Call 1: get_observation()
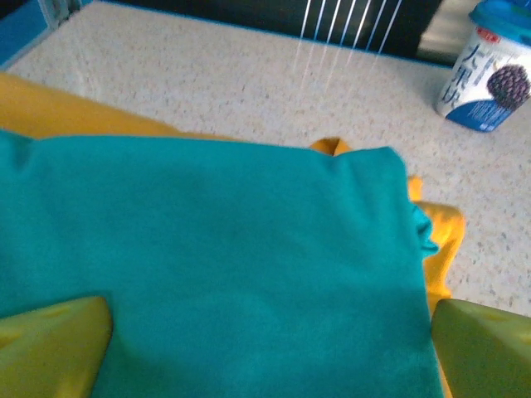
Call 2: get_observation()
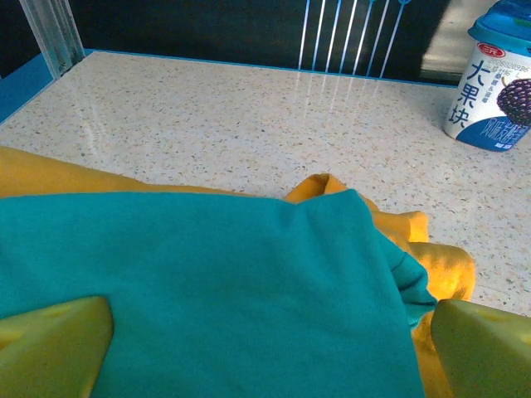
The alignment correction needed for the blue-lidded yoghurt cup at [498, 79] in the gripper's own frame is 18.4 centimeters to the right and 4.1 centimeters up.
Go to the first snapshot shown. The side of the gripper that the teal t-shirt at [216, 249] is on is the left.
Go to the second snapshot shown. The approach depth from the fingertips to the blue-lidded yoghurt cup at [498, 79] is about 21.2 centimeters.
